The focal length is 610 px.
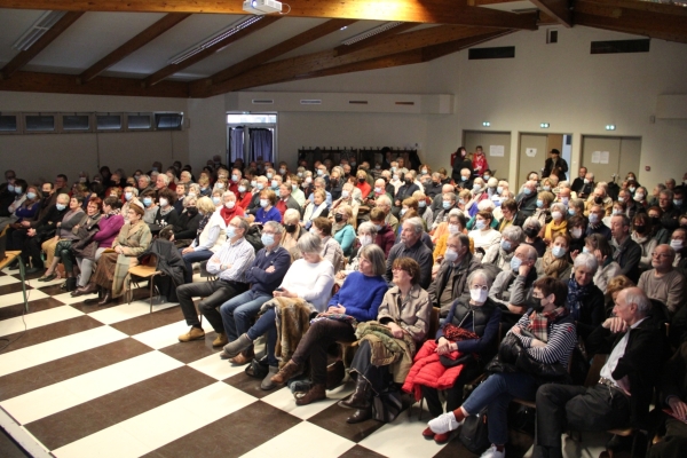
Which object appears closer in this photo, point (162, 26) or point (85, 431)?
point (85, 431)

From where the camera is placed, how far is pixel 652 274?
15.2 feet

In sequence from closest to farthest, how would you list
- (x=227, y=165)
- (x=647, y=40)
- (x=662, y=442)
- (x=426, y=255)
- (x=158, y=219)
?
(x=662, y=442)
(x=426, y=255)
(x=158, y=219)
(x=647, y=40)
(x=227, y=165)

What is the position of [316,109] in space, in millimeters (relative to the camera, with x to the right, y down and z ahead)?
(-625, -2778, 14062)

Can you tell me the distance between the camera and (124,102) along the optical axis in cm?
1223

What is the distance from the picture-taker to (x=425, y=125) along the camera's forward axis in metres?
14.7

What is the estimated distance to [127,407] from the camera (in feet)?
14.0

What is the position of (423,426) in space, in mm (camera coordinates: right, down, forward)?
(524, 1301, 3990)

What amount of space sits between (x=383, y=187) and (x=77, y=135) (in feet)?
21.1

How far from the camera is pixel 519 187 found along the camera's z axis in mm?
13539

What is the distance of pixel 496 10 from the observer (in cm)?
973

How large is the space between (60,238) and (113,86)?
5376 millimetres

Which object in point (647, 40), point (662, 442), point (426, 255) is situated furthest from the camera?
point (647, 40)

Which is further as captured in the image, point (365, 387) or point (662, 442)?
point (365, 387)

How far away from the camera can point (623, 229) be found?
5.42m

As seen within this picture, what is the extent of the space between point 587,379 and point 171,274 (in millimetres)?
4029

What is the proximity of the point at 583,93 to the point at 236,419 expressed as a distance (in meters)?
10.6

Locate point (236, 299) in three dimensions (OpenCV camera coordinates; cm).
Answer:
(-89, 59, 505)

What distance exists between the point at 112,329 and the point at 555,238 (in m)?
4.13

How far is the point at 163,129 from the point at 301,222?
656cm

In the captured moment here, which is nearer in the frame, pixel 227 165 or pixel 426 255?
pixel 426 255

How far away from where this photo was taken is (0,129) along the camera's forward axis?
1052 centimetres

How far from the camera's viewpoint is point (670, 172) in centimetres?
1124
